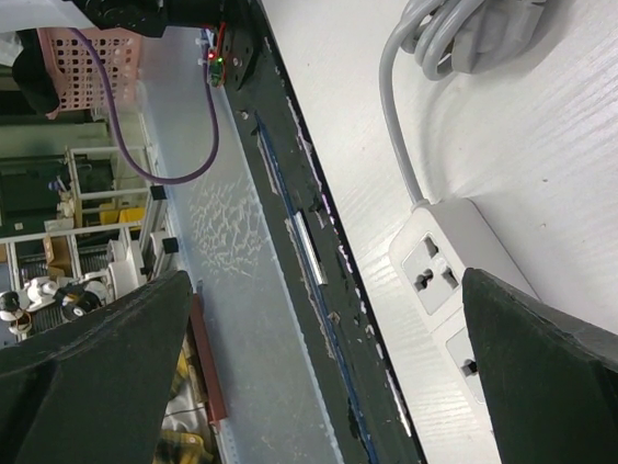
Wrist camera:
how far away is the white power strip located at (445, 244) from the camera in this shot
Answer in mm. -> 234
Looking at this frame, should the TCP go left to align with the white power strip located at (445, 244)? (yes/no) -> no
